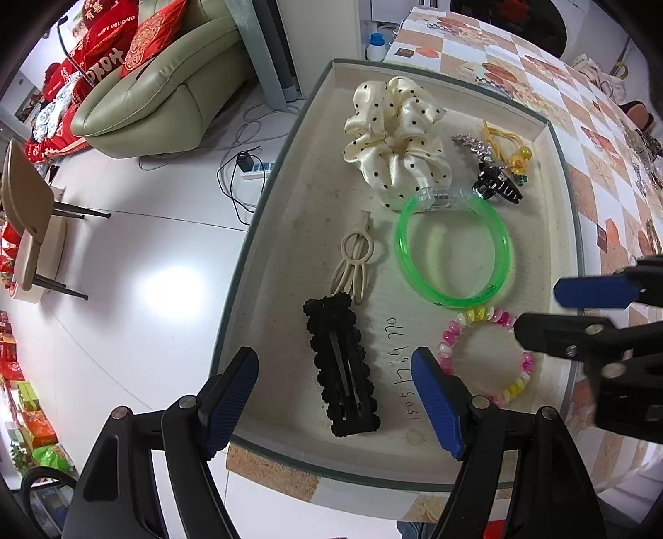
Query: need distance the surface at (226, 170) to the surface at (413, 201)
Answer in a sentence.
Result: Going straight from the surface at (226, 170) to the surface at (413, 201) covers 93.7 centimeters.
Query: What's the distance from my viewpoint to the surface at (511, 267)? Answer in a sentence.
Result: The camera is separated from the surface at (511, 267) by 14.4 centimeters.
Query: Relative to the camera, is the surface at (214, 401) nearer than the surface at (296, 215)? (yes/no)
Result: Yes.
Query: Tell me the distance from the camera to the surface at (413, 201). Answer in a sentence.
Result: From the viewpoint of this photo, the surface at (413, 201) is 13.8 centimeters away.
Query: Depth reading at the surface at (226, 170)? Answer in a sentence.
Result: The camera sees the surface at (226, 170) at a depth of 85.4 centimeters.
